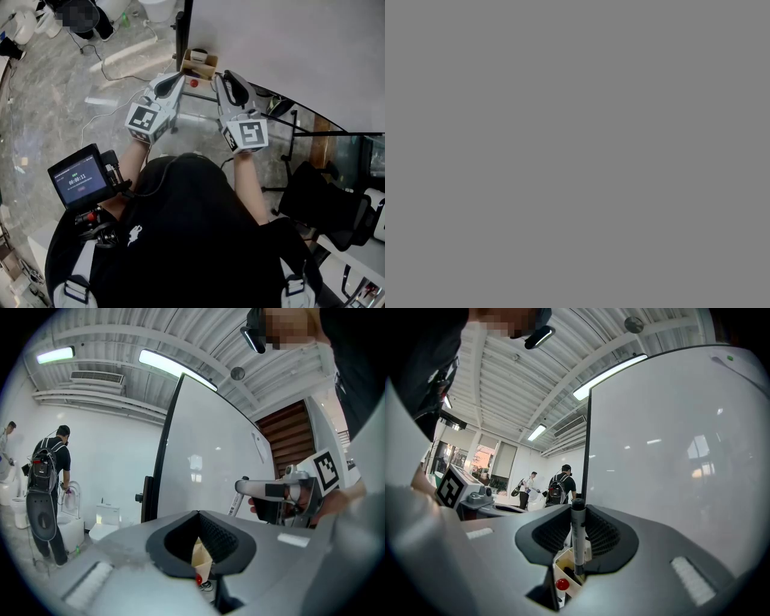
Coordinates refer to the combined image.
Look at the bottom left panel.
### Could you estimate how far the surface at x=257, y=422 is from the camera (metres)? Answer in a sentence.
Measured from the camera, the surface at x=257, y=422 is 1.870 m away.

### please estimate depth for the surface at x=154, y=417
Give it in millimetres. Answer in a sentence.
The surface at x=154, y=417 sits 1865 mm from the camera.

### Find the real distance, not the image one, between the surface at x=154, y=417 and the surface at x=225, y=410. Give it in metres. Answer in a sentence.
distance from the surface at x=154, y=417 to the surface at x=225, y=410 is roughly 1.930 m

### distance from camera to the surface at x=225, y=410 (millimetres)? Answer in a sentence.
The surface at x=225, y=410 is at a depth of 487 mm.

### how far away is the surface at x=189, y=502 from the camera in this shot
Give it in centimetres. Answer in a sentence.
Looking through the camera, the surface at x=189, y=502 is about 26.8 cm away.

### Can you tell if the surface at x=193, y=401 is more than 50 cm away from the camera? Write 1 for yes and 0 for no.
0

